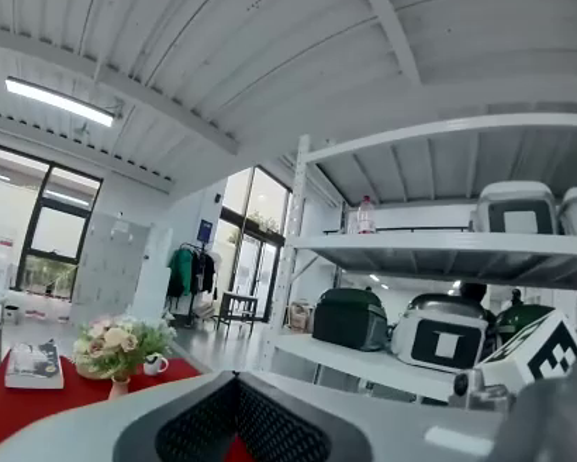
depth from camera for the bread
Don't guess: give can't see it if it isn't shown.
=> can't see it
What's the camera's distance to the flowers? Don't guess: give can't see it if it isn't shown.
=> About 0.30 m.
